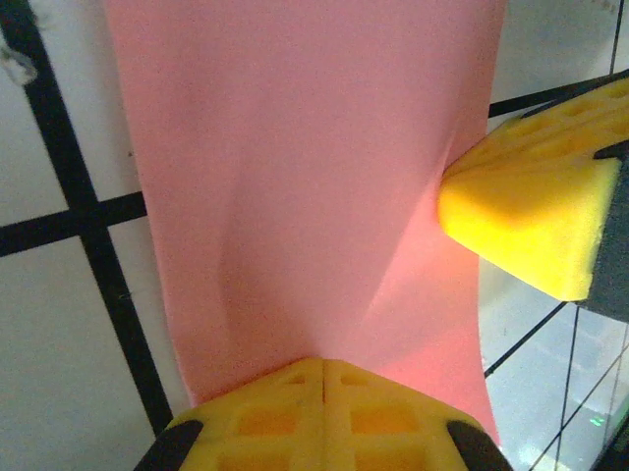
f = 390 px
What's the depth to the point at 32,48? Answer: In this image, the depth of the point at 32,48 is roughly 4.9 cm.
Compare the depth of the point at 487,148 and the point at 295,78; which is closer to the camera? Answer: Between the point at 487,148 and the point at 295,78, the one more in the foreground is the point at 295,78.
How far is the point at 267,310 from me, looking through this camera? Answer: By my estimate, the point at 267,310 is 8.1 cm from the camera.
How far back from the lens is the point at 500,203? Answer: Looking through the camera, the point at 500,203 is about 8.9 cm away.
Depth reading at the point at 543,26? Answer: The point at 543,26 has a depth from the camera of 12.0 cm.
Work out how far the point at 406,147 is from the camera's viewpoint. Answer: From the lens, the point at 406,147 is about 9.5 cm away.
